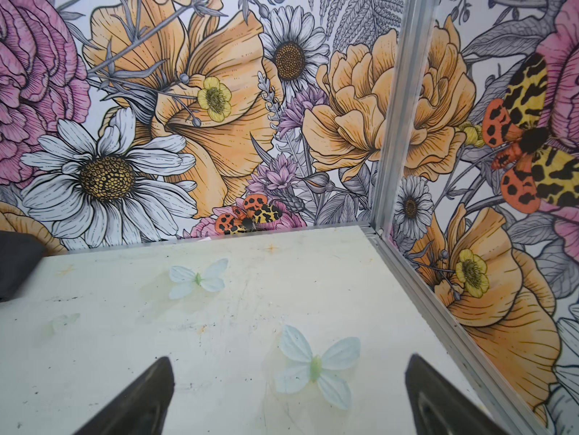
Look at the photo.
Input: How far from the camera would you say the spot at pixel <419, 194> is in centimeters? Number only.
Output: 46.2
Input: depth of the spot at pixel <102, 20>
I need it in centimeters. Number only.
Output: 37.7
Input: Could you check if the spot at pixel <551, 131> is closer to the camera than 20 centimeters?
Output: No
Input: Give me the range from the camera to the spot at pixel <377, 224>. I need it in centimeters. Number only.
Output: 57.4
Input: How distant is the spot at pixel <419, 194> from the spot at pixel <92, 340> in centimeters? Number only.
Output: 56.7
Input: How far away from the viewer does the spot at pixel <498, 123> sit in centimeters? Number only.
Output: 30.7
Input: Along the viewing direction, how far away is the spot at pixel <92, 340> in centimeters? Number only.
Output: 31.9
